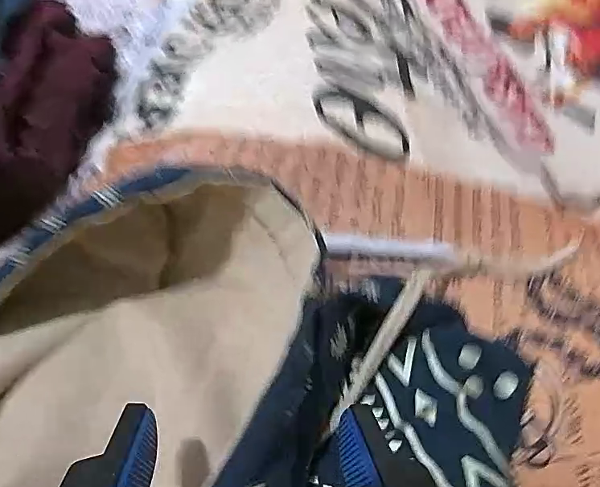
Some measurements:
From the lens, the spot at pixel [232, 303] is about 18.1 cm away.
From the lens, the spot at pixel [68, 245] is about 17.7 cm away.
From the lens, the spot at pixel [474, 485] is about 13.2 cm away.
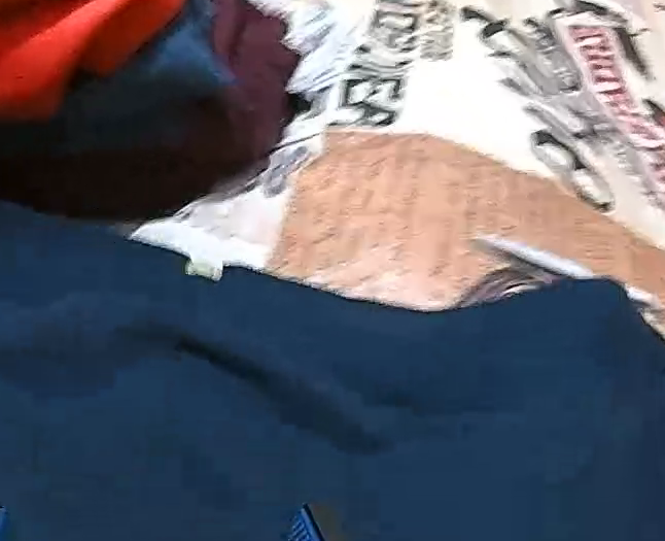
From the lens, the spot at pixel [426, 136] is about 35.6 cm away.
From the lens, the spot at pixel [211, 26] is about 32.4 cm away.
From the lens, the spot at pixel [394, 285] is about 28.8 cm away.
